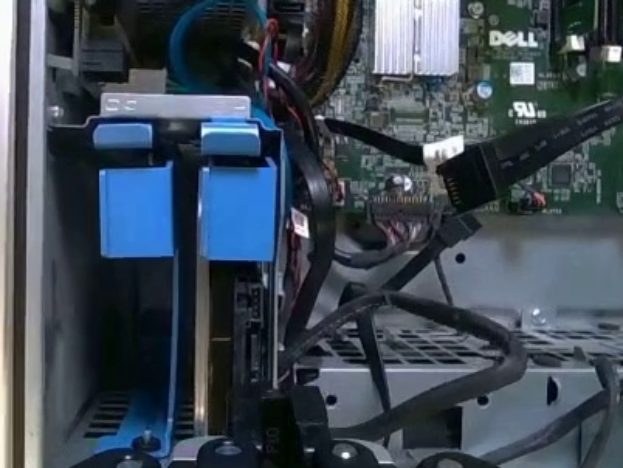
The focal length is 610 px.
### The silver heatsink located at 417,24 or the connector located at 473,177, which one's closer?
the connector

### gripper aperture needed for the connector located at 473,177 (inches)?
approximately 0.5 in

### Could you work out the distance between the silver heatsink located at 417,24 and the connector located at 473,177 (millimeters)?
approximately 188 mm

